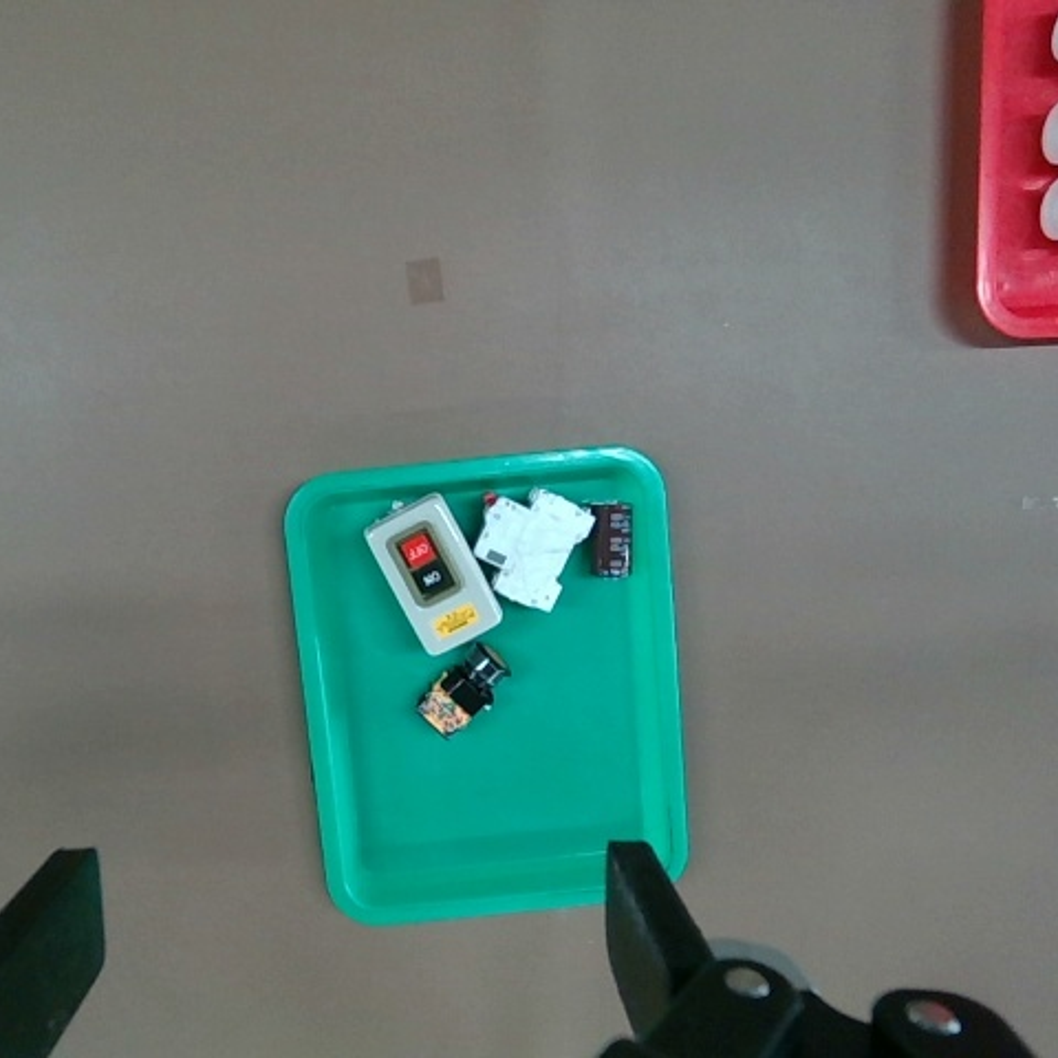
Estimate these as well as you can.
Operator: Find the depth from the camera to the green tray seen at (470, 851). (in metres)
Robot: around 0.64 metres
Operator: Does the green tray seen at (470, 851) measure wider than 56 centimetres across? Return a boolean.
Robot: false
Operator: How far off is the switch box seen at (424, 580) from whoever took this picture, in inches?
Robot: around 22 inches
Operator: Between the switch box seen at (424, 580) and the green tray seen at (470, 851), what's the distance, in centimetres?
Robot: around 22 centimetres
